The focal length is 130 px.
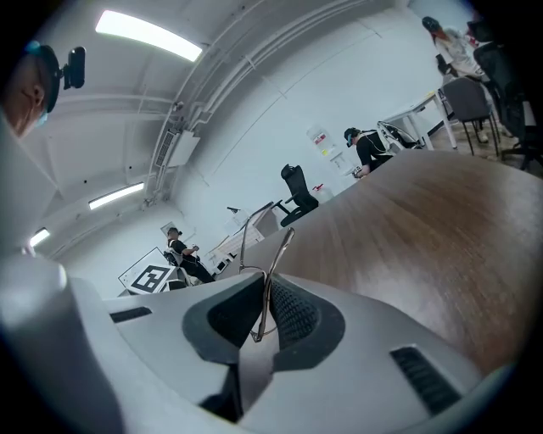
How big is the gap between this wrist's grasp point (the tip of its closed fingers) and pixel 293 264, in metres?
0.322

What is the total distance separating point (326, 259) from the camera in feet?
1.011

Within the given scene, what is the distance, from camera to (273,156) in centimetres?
228.0

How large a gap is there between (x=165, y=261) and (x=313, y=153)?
406.9cm

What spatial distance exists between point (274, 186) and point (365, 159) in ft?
5.431

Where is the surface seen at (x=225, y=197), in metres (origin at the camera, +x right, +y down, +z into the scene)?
(-1.029, -0.371, 3.026)

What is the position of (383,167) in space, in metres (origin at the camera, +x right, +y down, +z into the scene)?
(0.500, -0.194, 0.425)

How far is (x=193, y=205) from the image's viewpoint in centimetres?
356.4

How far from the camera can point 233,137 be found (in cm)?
238.8

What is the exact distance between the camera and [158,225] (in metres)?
3.238

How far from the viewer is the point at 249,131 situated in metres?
2.243

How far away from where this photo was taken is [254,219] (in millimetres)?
2213

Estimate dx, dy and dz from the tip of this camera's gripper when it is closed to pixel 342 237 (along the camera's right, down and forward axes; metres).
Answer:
(0.217, 0.019, 0.222)

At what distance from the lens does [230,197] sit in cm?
297.0

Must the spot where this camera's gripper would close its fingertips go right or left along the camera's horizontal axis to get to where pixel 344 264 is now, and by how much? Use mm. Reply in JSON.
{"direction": "right", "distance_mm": 181}

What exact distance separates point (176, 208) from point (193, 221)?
2.764 ft

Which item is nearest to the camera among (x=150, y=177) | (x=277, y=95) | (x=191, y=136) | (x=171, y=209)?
(x=277, y=95)

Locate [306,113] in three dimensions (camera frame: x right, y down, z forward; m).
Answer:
(0.654, -1.665, 1.794)

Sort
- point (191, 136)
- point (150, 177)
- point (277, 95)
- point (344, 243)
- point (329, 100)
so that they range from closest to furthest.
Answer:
point (344, 243) → point (329, 100) → point (277, 95) → point (191, 136) → point (150, 177)

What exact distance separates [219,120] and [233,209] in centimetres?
198.4

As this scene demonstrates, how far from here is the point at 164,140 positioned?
1.847m

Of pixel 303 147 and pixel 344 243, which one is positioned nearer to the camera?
pixel 344 243

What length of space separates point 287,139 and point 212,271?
3956 mm

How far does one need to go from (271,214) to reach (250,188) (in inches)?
28.00

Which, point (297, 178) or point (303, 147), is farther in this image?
point (303, 147)

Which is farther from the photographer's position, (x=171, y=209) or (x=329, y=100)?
(x=171, y=209)

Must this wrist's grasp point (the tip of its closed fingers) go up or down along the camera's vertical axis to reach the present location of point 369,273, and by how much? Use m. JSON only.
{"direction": "down", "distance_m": 0.062}
